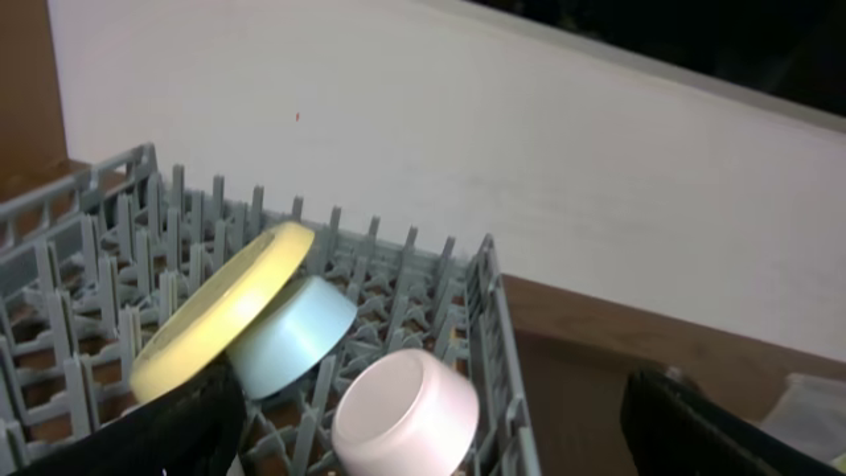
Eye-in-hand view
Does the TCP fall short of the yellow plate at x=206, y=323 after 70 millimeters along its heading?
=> yes
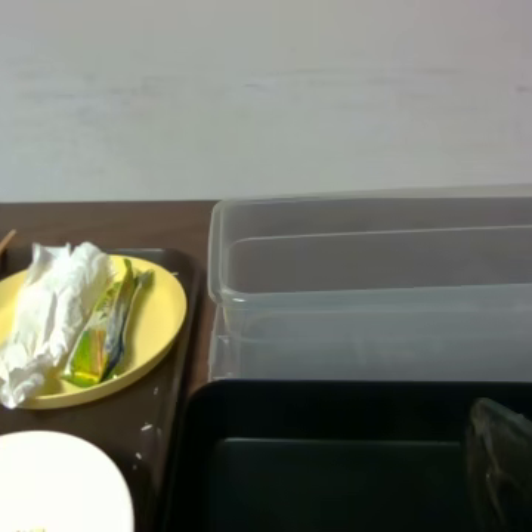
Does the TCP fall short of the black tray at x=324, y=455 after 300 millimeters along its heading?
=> no
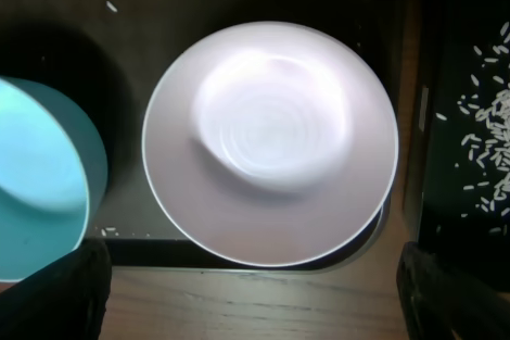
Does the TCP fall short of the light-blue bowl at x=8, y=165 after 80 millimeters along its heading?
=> yes
